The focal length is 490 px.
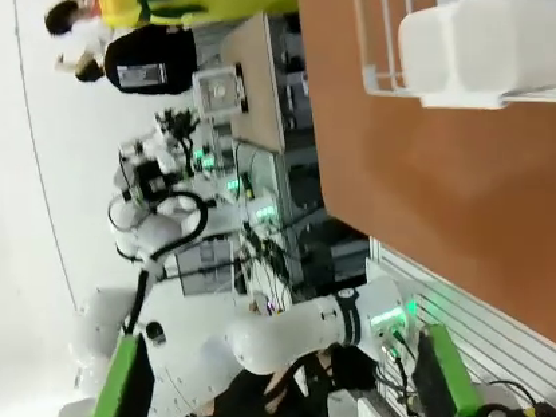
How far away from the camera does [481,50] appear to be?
0.338 m

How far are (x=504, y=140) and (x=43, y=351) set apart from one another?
552.5 cm

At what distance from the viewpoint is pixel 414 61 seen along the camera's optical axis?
16.46 inches

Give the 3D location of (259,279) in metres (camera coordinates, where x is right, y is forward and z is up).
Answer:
(-0.106, 2.719, -0.399)

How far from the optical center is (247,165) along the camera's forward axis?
2606 mm

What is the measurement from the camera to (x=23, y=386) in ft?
14.301

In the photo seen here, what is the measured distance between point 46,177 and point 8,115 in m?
0.793

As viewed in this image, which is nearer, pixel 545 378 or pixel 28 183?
pixel 545 378

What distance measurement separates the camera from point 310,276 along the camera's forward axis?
2.211 metres

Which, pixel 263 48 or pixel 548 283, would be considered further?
pixel 263 48

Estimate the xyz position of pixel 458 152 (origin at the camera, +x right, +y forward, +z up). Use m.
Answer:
(0.244, 0.625, 0.077)

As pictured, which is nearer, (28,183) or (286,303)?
(286,303)

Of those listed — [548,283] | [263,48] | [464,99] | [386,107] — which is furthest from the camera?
[263,48]

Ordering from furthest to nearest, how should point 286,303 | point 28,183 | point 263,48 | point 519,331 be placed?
point 28,183 → point 286,303 → point 263,48 → point 519,331

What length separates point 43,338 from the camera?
488.8 centimetres

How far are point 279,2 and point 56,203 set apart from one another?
10.700 ft

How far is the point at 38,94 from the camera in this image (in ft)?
15.039

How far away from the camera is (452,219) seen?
2.188 ft

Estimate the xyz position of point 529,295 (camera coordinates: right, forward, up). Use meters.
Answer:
(0.299, 0.518, -0.102)

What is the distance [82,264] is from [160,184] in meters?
4.433

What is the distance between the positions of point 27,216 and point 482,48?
520.7 centimetres

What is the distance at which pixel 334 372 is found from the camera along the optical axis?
239.2 cm

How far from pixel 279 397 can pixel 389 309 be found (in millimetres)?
1797
